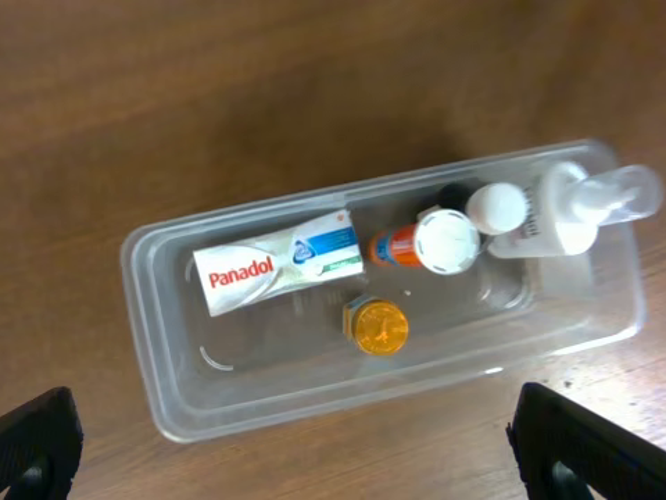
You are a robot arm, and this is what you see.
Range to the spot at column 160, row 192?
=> 36.0 centimeters
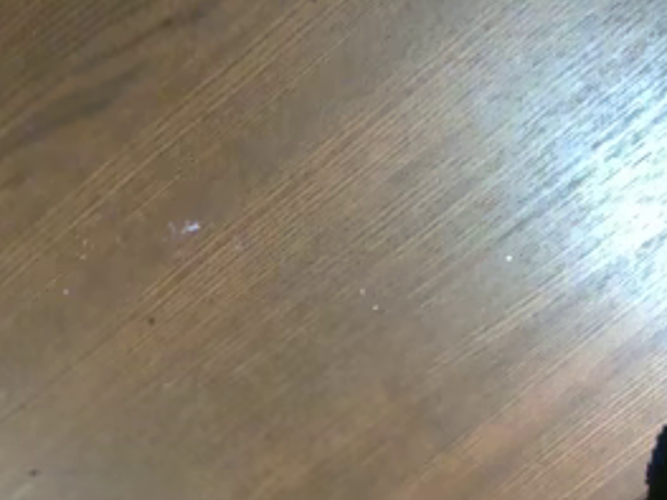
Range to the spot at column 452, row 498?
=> 40.3 centimeters
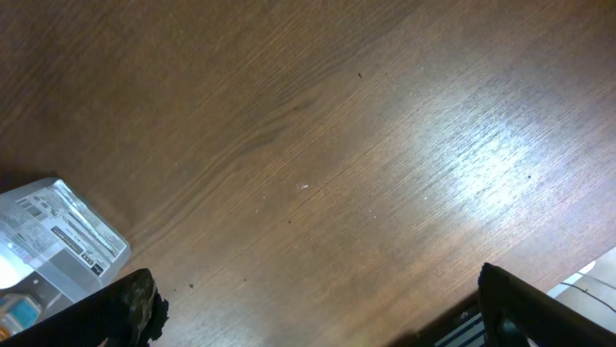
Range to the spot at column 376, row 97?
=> 30.5 centimeters
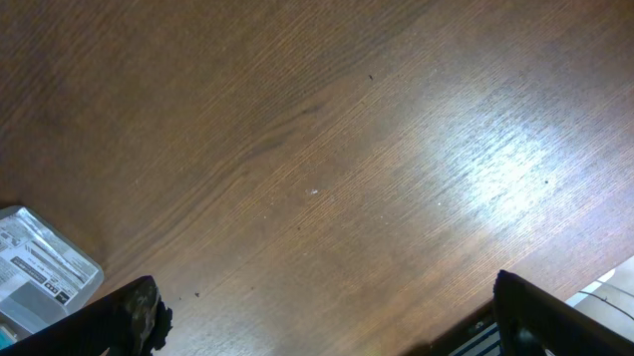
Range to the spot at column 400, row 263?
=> 36.3 centimeters
